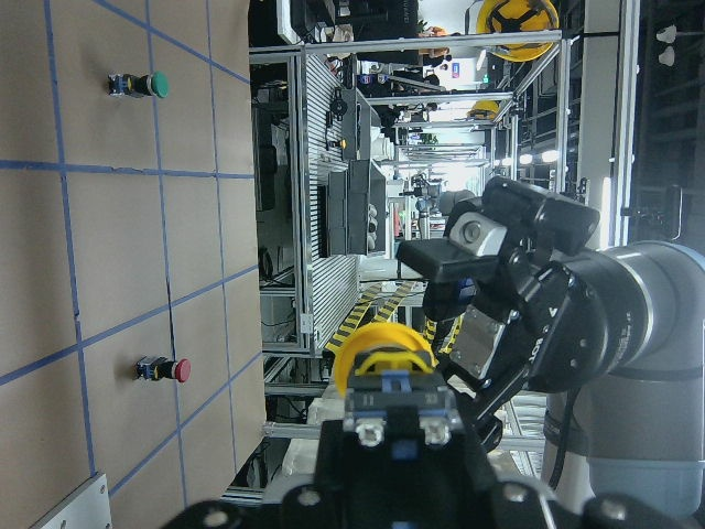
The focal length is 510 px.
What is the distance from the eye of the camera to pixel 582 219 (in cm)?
23.8

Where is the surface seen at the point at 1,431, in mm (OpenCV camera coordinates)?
(-398, 185, 571)

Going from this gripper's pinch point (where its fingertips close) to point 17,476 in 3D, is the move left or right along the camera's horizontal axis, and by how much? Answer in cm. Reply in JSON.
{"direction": "left", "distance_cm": 40.8}

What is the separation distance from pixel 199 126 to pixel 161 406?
552 mm

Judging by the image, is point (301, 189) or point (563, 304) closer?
point (563, 304)

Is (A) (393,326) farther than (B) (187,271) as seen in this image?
No

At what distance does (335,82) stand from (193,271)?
5.799 ft

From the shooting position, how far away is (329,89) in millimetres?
2388

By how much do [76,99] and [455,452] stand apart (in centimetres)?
73.9

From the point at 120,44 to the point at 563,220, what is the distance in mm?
775

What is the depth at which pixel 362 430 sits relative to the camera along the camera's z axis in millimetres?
123

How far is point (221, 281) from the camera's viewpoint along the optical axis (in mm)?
1158

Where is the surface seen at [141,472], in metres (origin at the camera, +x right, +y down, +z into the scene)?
(-0.355, 0.341, 0.847)

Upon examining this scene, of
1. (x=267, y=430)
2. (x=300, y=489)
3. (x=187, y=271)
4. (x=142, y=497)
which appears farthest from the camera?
(x=267, y=430)

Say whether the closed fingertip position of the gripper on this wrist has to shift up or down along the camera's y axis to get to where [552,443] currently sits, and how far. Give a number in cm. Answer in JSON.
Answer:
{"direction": "down", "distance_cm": 10.4}

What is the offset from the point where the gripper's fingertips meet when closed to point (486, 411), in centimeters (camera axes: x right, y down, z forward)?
(4.9, 1.1, 8.0)

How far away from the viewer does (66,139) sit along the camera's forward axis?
2.193 ft

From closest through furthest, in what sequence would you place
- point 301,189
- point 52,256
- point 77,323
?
point 52,256, point 77,323, point 301,189

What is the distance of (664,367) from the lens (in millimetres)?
340

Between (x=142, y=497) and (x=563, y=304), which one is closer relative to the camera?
(x=563, y=304)

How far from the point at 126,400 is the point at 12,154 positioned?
0.406 metres

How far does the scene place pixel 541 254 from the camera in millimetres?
239

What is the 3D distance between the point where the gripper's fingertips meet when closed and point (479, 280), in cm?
10.7

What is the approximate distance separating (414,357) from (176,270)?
34.10 inches

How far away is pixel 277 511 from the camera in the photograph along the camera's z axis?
114mm

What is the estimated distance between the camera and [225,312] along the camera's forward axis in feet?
3.872

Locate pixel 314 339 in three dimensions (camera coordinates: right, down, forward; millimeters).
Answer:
(-173, 308, 2145)
